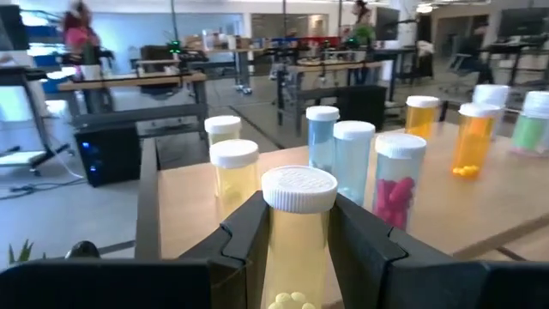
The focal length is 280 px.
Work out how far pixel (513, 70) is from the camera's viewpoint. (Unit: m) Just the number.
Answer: 4.41
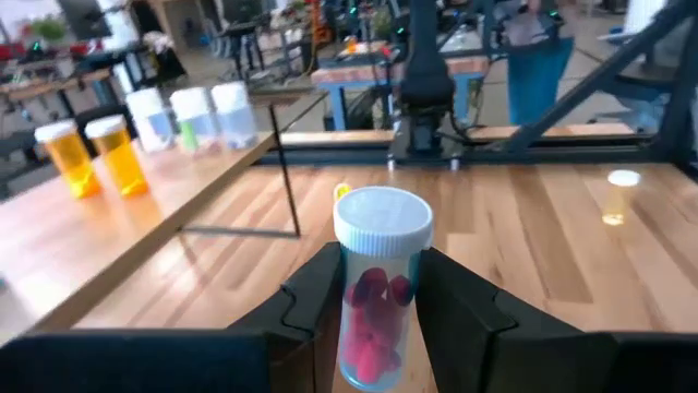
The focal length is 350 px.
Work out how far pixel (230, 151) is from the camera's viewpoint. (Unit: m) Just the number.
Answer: 0.37
